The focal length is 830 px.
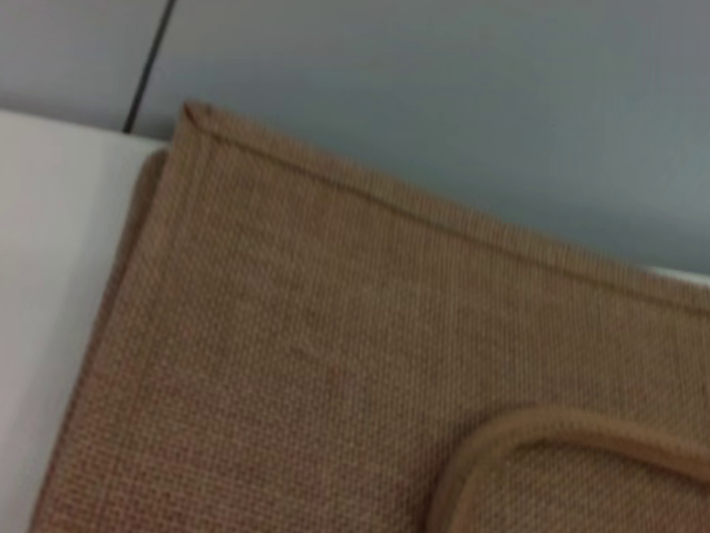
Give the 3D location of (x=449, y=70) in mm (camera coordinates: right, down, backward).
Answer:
(38, -79, -336)

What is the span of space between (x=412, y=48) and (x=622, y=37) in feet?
0.271

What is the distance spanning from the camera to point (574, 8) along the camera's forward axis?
1.042ft

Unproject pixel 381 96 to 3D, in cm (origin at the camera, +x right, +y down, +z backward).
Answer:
(1.1, -7.0, -34.4)

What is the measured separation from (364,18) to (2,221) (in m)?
0.149

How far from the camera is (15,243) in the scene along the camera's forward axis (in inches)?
11.23

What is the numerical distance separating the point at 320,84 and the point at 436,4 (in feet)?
0.184

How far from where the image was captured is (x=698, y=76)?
34.6 centimetres

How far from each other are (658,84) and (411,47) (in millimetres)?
106

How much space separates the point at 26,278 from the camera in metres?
0.280

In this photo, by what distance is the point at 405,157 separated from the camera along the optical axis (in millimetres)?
369

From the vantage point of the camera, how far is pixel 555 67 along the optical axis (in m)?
0.338

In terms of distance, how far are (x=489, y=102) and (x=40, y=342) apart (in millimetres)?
199

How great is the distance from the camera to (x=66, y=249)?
29.1 cm

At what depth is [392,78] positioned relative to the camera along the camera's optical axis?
338 millimetres

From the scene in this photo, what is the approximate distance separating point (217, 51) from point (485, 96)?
0.361 ft

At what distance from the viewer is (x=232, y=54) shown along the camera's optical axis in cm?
32.5

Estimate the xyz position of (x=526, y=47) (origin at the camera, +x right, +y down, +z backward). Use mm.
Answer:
(67, -86, -330)
